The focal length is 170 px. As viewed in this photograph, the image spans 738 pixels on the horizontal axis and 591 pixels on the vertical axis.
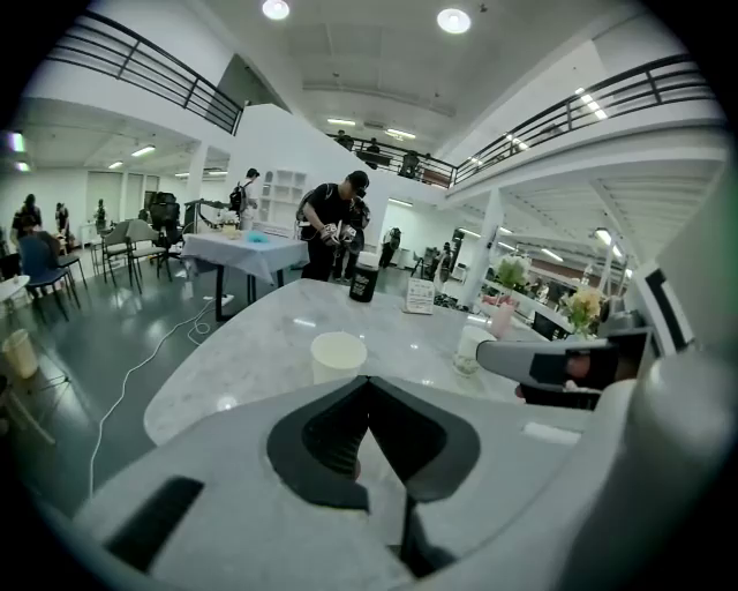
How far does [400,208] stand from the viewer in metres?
5.008

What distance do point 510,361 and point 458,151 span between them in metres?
6.233

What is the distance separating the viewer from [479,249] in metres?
2.722

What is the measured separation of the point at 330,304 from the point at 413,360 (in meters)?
0.283

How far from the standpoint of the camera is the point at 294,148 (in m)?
2.759

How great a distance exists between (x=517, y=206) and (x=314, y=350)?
4.410m

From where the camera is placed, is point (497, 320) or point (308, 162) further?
point (308, 162)

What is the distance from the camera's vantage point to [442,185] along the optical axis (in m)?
4.485

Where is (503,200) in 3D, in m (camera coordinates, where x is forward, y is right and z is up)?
(2.488, 2.437, 1.637)

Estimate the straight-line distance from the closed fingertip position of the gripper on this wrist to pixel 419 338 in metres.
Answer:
0.352

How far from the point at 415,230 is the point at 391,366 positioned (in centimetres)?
542.2

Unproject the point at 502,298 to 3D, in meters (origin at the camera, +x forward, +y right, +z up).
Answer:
(2.977, 2.653, -0.156)

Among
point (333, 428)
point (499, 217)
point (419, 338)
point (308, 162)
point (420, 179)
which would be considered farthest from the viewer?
point (420, 179)

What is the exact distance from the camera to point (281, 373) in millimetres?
235

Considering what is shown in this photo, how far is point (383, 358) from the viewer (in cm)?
32.9

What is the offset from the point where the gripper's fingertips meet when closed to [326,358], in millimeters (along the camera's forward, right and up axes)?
(90, -59, -29)

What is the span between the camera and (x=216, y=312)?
1217 mm

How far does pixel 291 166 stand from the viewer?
2.873 metres

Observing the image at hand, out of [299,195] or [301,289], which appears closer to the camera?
[301,289]

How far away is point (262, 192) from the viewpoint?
2.981 meters

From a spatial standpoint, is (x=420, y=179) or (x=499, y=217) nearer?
(x=499, y=217)

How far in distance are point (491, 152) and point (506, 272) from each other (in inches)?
163.79

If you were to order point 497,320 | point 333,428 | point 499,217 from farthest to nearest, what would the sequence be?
point 499,217 > point 497,320 > point 333,428

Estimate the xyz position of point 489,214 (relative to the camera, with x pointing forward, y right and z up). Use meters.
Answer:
(2.578, 2.131, 1.351)

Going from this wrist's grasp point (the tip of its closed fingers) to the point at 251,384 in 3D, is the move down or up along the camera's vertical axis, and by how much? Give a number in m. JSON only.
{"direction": "down", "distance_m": 0.078}

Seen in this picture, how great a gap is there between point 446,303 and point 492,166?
2.684 metres

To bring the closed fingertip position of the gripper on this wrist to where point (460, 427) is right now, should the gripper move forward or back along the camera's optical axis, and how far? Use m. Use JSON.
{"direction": "back", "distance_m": 0.059}
